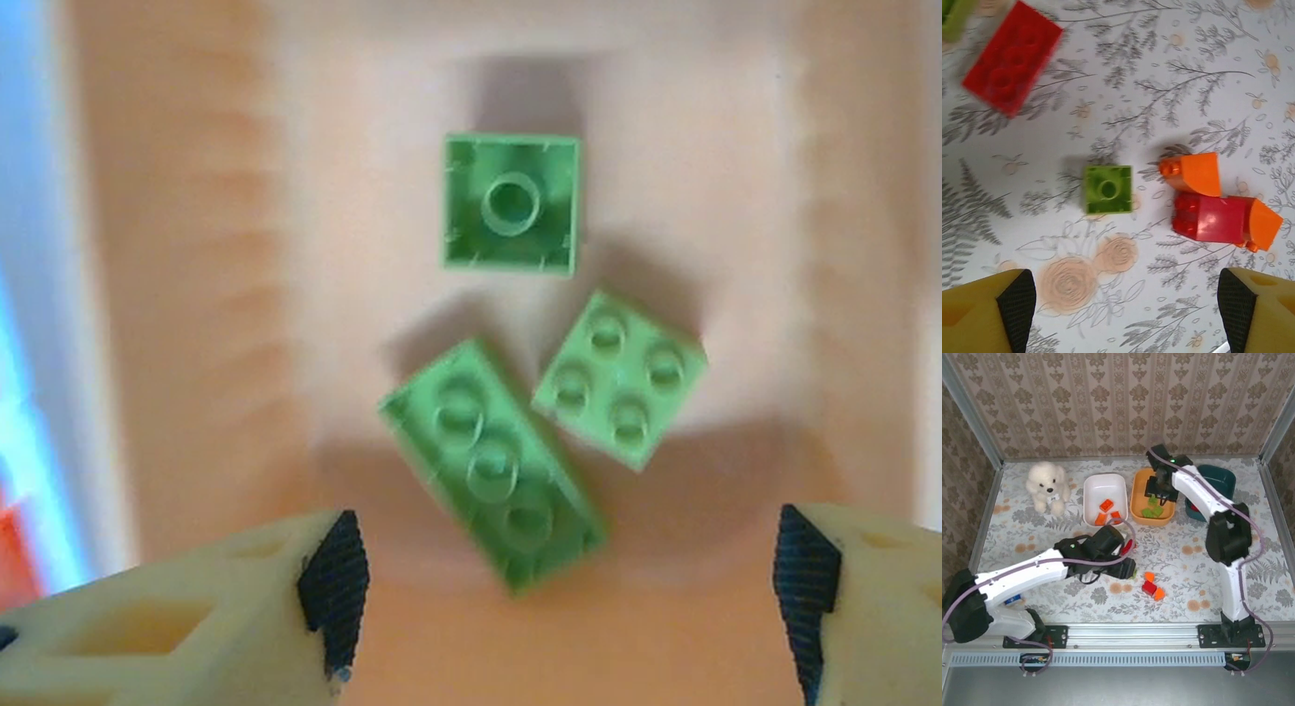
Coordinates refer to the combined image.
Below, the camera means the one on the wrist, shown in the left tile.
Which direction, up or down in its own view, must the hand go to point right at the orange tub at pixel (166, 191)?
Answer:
up
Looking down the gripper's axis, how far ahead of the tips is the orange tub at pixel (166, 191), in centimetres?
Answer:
9.2
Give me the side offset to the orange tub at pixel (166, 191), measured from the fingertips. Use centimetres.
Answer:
left by 9.3
